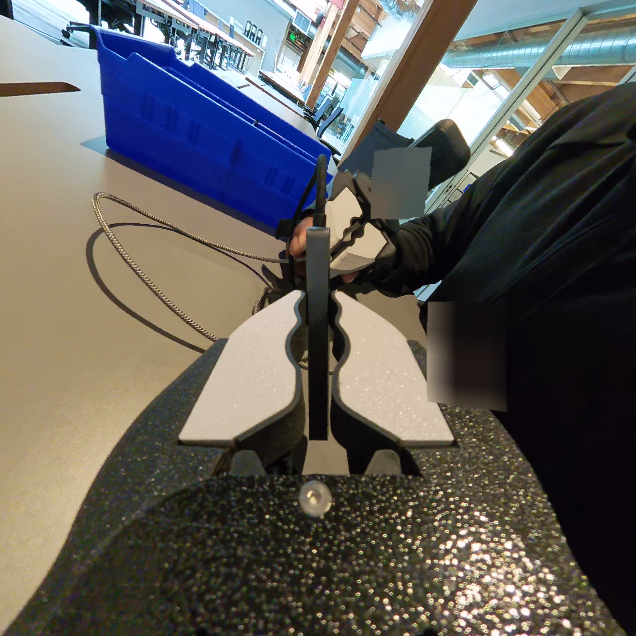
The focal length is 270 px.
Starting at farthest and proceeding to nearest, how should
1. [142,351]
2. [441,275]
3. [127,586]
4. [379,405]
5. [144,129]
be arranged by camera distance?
[441,275] > [144,129] > [142,351] > [379,405] > [127,586]

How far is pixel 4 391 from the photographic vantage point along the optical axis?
4.80 inches

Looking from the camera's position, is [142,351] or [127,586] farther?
[142,351]

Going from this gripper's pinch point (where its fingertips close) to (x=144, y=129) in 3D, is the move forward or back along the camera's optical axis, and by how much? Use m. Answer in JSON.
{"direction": "forward", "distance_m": 0.153}

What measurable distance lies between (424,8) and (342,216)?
1839mm

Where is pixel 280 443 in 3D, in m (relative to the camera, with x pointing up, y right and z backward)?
(-0.033, -0.010, -0.071)

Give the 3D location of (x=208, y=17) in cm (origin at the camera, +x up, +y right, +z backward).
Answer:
(528.6, -193.1, -469.2)

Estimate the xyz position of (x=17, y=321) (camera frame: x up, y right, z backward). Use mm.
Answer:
(-2, -161, -143)

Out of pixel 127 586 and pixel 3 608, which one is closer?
pixel 127 586

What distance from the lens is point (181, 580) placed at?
40 millimetres

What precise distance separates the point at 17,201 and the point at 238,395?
0.840ft

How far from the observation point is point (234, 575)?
0.135ft

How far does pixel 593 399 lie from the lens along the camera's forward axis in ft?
0.74

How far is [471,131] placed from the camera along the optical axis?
3.15 meters

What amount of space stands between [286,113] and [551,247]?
2.31 meters

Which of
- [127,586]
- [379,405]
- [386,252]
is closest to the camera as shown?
[127,586]

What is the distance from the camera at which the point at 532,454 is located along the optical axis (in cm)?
26.1

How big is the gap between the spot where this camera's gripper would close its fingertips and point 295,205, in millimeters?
264

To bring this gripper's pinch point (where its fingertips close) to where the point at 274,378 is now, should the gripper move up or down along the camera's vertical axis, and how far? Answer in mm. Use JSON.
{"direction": "down", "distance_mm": 28}

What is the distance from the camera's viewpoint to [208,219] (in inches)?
12.39

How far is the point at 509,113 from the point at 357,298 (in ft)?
11.11

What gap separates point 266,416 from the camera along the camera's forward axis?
0.07m

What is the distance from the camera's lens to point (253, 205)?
363 mm

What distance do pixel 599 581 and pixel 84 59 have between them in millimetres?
958

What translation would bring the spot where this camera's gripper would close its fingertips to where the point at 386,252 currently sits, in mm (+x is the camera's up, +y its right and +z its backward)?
(51, 64, -103)

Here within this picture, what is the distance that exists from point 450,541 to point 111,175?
380mm
